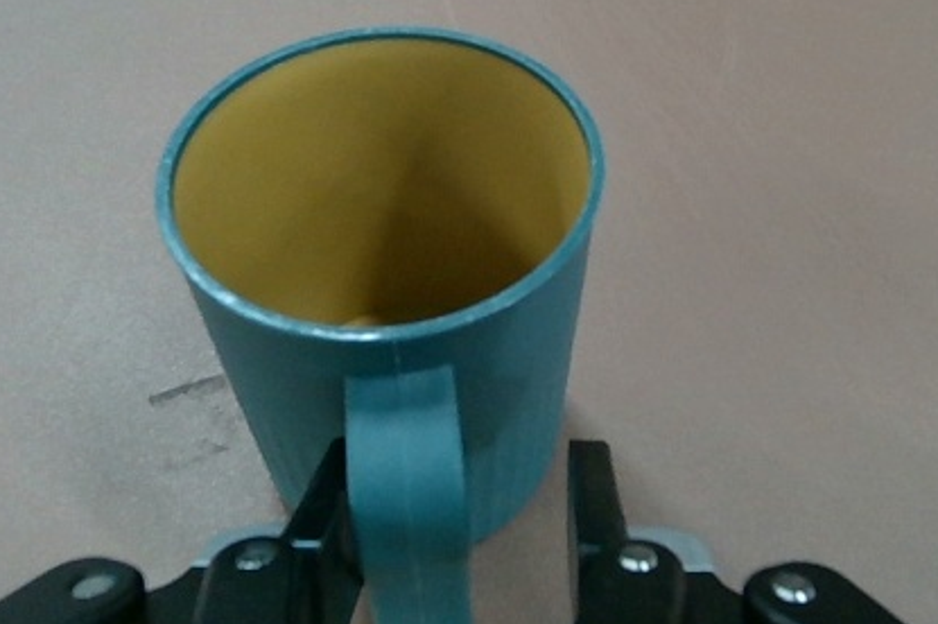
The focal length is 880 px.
* **length estimate for the teal cup:** 0.11 m
